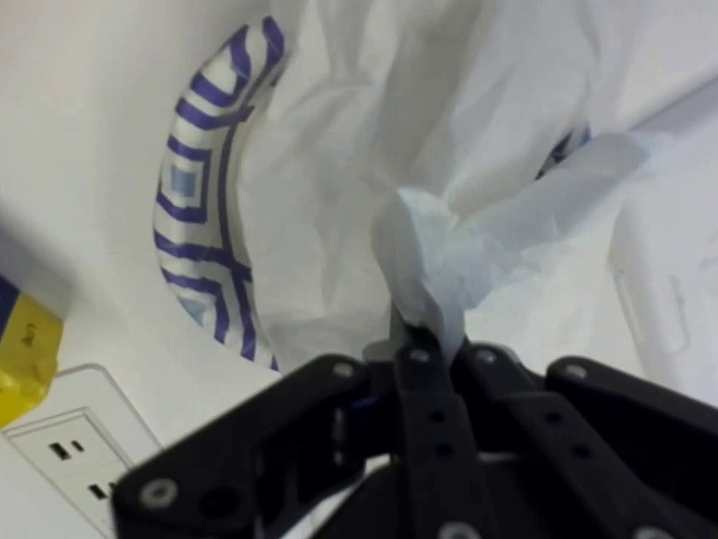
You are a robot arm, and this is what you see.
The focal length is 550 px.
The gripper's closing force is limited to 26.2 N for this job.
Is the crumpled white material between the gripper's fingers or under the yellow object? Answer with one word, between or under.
Between
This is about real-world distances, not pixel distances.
Judging from the image, how far is the spot at (670, 516) from the spot at (73, 108)?
18.6 centimeters
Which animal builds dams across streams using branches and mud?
The beaver
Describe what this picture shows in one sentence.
A black robotic gripper holds a piece of thin, crumpled white material above a white surface, with a blue-patterned rim, a yellow and blue object and a white electrical outlet nearby.
Does the camera see the spot at (139, 298) at a greater distance than the spot at (670, 516)? (yes/no)
yes
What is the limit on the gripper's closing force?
26.2 N
Can you estimate how far the spot at (140, 514) is from the socket strip at (71, 454)?
21.7 centimeters
State how much farther from the camera the socket strip at (71, 454) is than the spot at (407, 385).
14.4 centimeters
